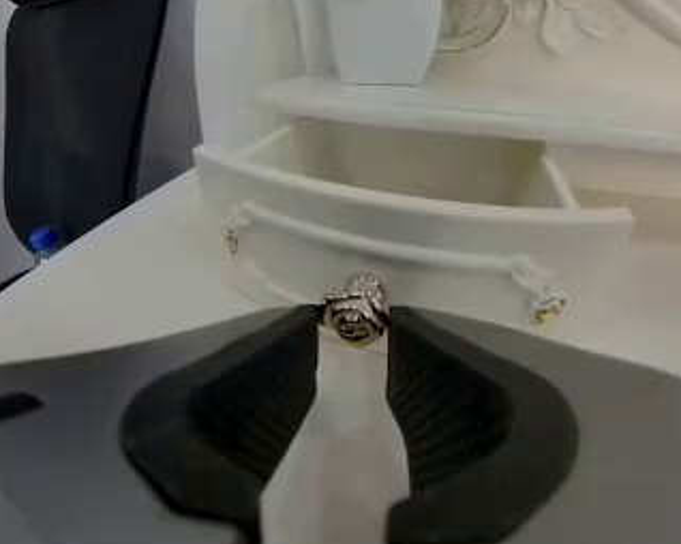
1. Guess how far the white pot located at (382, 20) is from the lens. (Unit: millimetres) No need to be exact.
roughly 134 mm
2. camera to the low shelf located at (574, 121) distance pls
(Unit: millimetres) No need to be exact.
roughly 117 mm
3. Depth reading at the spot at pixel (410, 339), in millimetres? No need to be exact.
roughly 99 mm
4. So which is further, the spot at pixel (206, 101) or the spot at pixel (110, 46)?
the spot at pixel (110, 46)
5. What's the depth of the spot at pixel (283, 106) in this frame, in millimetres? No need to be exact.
roughly 157 mm
